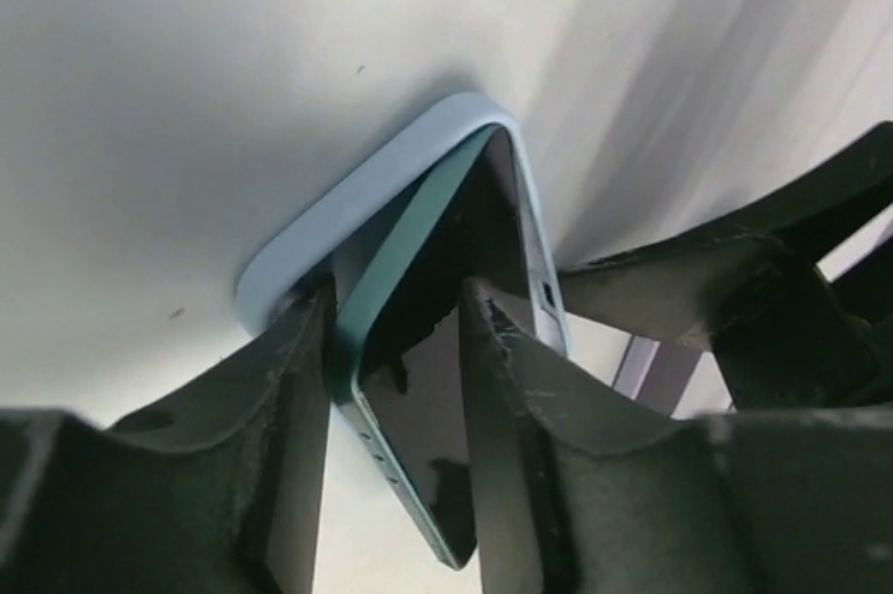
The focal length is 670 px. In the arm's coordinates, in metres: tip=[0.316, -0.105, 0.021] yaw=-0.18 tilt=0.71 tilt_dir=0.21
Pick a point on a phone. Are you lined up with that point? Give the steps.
Phone: at (464, 222)
Spot straight below the gripper: (396, 294)
Offset right in the picture ≈ 0.017 m
Offset up in the picture ≈ 0.013 m
Picture right, in the arm's axes = (cos(yaw), sin(yaw)) = (cos(-0.18), sin(-0.18)) = (0.984, -0.179)
Picture up, in the arm's axes = (-sin(yaw), cos(yaw)) = (0.179, 0.984)
Move = offset right × picture right + offset up × picture up = 0.017 × (0.984, -0.179) + 0.013 × (0.179, 0.984) = (0.019, 0.010) m
Goal = tip + move = (0.316, -0.105) + (0.019, 0.010) = (0.335, -0.095) m
Length of the move = √(0.019² + 0.010²) = 0.021 m
Lined up (within 0.02 m)? 0.021 ≥ 0.02, so no
